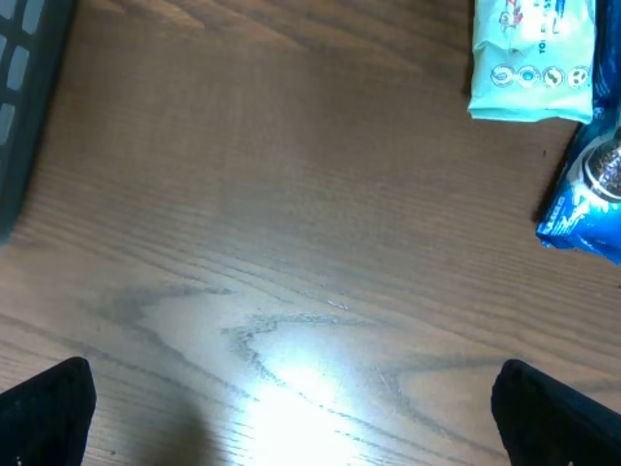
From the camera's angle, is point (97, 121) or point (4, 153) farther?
point (97, 121)

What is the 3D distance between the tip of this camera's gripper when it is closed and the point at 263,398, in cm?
23.7

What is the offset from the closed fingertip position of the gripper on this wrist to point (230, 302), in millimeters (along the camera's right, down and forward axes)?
(-53, 17, 214)

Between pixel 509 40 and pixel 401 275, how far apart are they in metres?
0.17

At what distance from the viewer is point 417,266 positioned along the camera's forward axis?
30.9 cm

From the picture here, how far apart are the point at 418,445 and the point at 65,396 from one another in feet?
0.96

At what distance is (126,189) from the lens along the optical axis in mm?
303

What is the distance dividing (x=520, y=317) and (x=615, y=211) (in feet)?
0.31

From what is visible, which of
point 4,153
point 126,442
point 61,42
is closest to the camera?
point 4,153

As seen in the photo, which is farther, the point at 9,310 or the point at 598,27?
the point at 9,310

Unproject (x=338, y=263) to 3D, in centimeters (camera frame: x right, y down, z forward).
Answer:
(2.0, 2.2, 30.8)

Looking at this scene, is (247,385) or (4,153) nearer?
(4,153)

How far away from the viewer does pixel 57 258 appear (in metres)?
0.30

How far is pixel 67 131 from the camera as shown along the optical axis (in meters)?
0.30

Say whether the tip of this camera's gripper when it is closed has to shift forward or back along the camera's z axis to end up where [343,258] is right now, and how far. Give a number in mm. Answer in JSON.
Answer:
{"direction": "forward", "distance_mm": 213}

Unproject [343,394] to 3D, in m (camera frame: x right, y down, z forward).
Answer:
(0.024, 0.120, 0.313)

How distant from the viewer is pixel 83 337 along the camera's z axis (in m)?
0.31

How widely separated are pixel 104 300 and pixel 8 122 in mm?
137

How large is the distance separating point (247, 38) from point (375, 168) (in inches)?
5.18

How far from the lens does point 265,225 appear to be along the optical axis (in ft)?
1.00

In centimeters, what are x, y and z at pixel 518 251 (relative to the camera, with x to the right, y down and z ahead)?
(14.9, 1.4, 31.0)

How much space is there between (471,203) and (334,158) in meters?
0.10

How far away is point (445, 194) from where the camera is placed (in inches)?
12.10

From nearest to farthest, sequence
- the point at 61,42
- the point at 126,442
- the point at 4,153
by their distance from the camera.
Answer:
the point at 4,153 < the point at 61,42 < the point at 126,442

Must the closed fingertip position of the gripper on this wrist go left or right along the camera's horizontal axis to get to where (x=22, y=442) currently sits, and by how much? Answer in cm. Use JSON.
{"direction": "left", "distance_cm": 4.6}

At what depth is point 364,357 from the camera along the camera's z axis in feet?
1.02

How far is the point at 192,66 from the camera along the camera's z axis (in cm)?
30.0
